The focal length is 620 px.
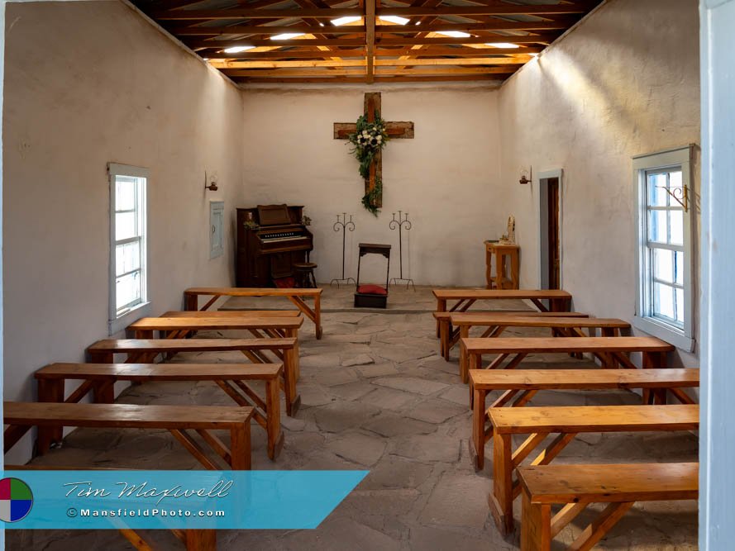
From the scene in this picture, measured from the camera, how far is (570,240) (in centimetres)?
679

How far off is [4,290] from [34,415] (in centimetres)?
84

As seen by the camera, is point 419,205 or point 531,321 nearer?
point 531,321

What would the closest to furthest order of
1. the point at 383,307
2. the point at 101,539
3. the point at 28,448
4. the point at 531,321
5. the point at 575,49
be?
the point at 101,539 → the point at 28,448 → the point at 531,321 → the point at 575,49 → the point at 383,307

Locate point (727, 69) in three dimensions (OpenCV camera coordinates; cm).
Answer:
(62, -36, 107)

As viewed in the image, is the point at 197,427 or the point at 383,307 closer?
the point at 197,427

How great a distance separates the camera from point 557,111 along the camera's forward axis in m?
7.20

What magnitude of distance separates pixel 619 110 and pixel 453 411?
3.02 metres

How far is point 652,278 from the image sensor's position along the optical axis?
199 inches

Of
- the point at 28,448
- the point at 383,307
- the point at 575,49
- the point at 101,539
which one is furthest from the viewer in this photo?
the point at 383,307

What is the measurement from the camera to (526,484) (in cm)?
229

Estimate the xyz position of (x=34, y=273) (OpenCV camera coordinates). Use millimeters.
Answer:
(-2098, -16, 3946)

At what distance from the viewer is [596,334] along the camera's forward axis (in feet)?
19.2

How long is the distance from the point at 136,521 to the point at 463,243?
858 centimetres

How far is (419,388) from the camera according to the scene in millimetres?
5172

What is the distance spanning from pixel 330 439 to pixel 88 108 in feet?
9.97

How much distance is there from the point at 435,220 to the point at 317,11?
4.87m

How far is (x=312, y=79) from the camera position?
10.2m

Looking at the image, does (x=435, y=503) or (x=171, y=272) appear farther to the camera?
(x=171, y=272)

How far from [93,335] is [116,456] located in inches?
50.5

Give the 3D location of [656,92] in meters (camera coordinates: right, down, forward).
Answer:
(2.19, -1.39, 4.72)

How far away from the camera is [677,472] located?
7.94 feet

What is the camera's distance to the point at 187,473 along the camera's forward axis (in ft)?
8.72
